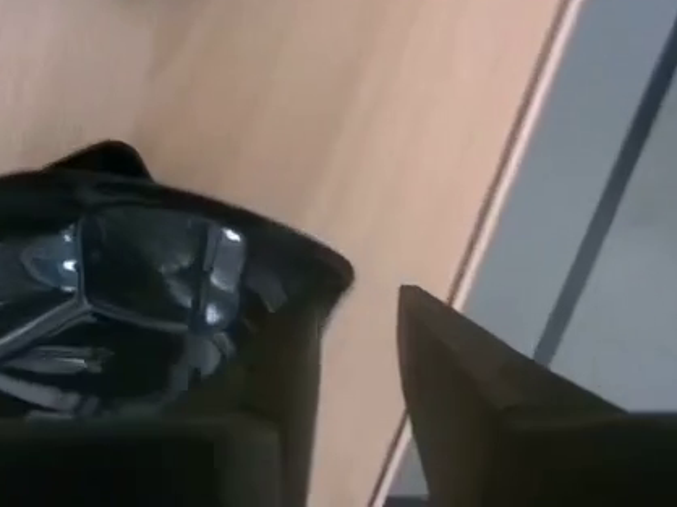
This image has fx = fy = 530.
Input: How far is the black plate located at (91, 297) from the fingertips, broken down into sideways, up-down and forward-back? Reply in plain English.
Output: 0.057 meters left, 0.003 meters up and 0.000 meters forward to get there.
